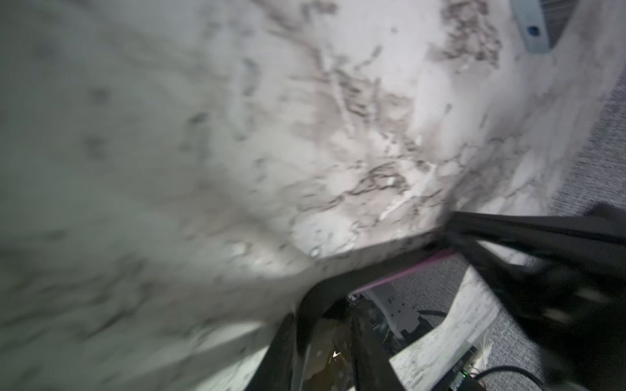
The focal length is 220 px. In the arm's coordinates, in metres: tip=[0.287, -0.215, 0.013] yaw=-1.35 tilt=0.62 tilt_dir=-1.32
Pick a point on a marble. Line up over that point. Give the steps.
Marble: at (233, 141)
Spot straight below the gripper: (319, 327)
Gap right in the picture ~ -0.020 m
Gap up in the picture ~ 0.074 m
Picture right, in the arm's axes = (cos(yaw), sin(yaw)) = (cos(-1.35), sin(-1.35)) = (0.219, -0.976)
Picture up, in the arm's axes = (-sin(yaw), cos(yaw)) = (0.976, 0.219)
Move = gap right * picture right + gap up * picture up = -0.020 * (0.219, -0.976) + 0.074 * (0.976, 0.219) = (0.068, 0.036) m
New position = tip + move = (0.287, -0.215) + (0.068, 0.036) = (0.355, -0.179) m
Distance to move = sqrt(0.068**2 + 0.036**2) = 0.077 m
Lined up before moving (within 0.02 m)? 0.077 >= 0.02, so no
